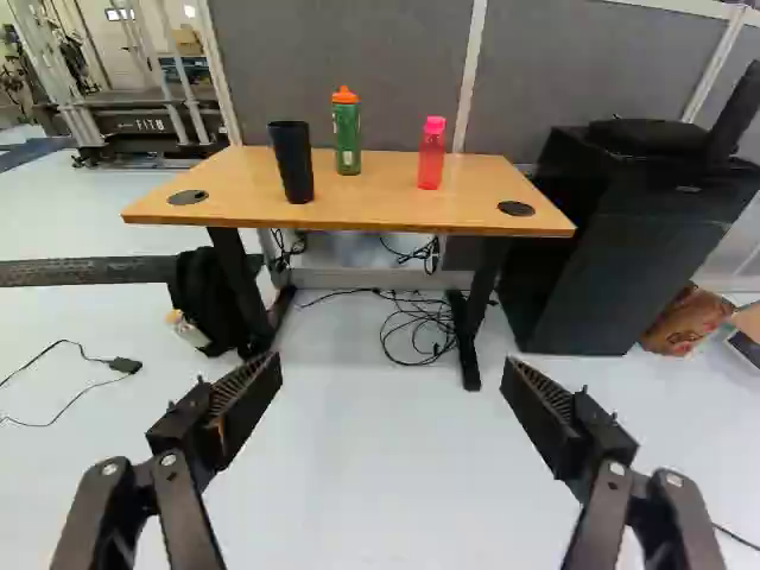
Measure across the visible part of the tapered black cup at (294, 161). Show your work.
True size ≈ 7.3 cm
Opposite edges: (278, 163), (310, 160)
Apparent size = √((310 − 278)² + (163 − 160)²) = 32 px
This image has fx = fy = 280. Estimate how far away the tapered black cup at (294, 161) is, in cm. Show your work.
Distance = focal length × true size / apparent size = 280 × 7.3 / 32 = 63.9 cm
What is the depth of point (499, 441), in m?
0.959
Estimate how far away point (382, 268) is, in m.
1.469
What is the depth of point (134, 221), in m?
0.648
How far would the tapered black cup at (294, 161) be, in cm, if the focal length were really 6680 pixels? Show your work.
Distance = focal length × true size / apparent size = 6680 × 7.3 / 32 = 1523.9 cm
